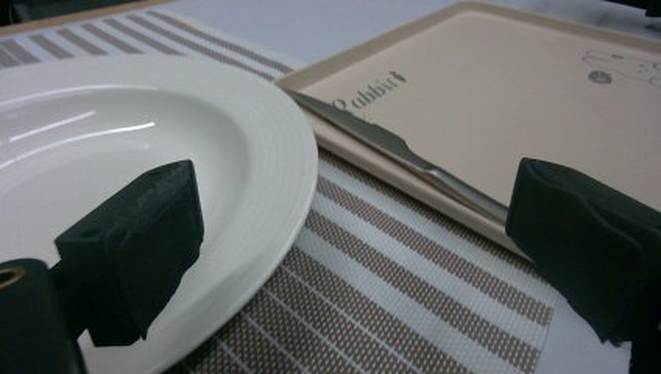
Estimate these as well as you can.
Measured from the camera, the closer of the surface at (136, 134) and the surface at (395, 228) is the surface at (395, 228).
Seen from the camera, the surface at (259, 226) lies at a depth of 0.127 metres.
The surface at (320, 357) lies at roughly 0.119 metres from the camera.
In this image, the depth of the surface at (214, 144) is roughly 0.184 metres.
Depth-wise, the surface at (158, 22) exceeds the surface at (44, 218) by 0.208 metres.
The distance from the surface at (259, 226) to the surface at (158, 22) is 0.340 metres.
